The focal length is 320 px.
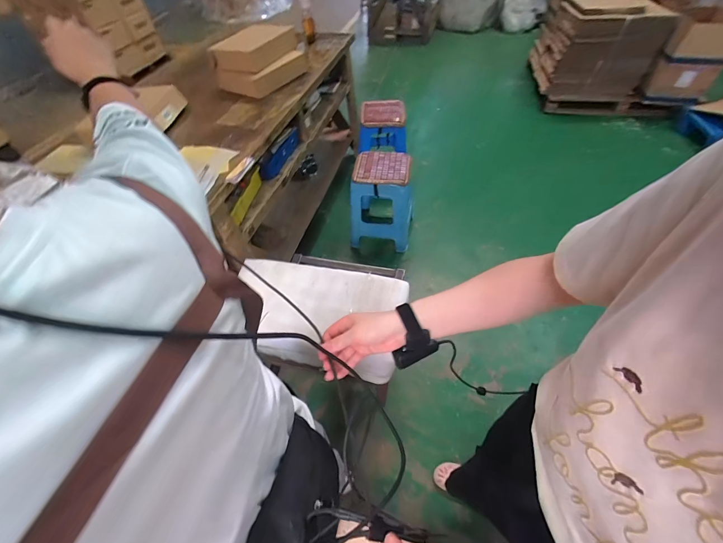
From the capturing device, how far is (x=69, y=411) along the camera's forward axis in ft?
0.524

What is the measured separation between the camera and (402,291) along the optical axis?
3.582 feet

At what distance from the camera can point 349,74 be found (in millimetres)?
1833

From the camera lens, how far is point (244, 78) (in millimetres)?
1398

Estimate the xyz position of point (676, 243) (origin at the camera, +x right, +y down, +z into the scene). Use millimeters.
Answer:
(219, -19, 219)

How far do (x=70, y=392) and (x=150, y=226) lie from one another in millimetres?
117

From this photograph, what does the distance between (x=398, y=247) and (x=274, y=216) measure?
0.723m

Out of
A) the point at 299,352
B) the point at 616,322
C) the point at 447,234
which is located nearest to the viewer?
the point at 616,322

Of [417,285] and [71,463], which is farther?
[417,285]

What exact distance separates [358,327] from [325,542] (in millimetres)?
262

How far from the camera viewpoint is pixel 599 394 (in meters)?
0.253

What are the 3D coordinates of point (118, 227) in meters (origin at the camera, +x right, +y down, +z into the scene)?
(-0.163, -0.029, 0.211)

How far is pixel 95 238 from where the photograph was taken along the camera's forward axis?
195 millimetres

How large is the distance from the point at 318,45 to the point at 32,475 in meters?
2.016

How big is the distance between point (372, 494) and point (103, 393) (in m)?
1.202

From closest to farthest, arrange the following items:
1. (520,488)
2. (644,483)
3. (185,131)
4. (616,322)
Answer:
(644,483)
(616,322)
(520,488)
(185,131)

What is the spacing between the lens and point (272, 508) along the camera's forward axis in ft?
1.305

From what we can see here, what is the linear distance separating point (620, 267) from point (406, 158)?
4.908 ft

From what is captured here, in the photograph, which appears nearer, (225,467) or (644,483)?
(644,483)

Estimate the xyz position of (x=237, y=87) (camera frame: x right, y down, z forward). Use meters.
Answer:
(-0.560, -0.837, 1.433)

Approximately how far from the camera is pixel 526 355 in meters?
1.429

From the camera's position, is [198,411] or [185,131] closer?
[198,411]

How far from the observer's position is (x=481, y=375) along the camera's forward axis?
1.444 meters
